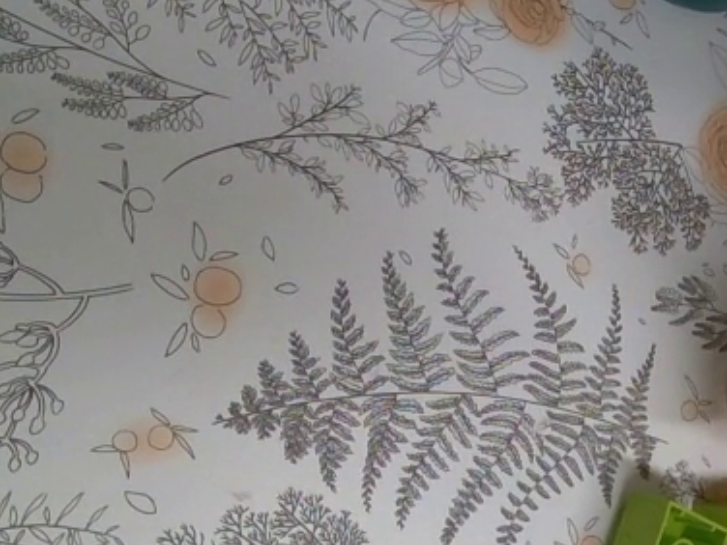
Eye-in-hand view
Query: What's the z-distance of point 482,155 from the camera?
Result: 24.8 cm.
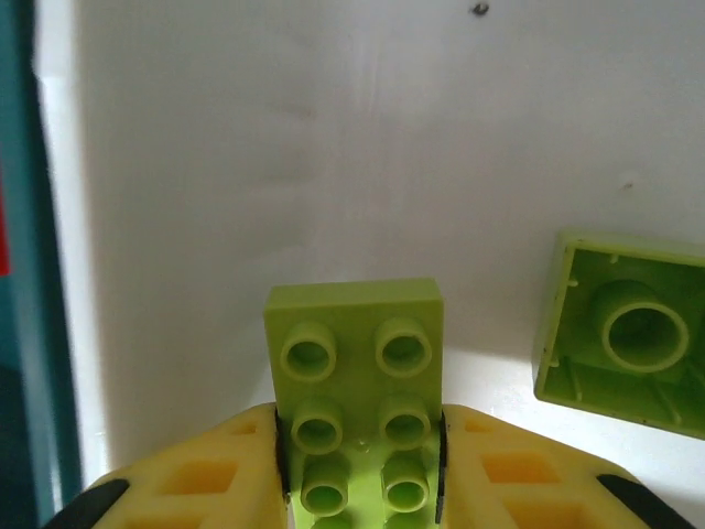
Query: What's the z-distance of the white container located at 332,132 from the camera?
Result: 9.9 cm.
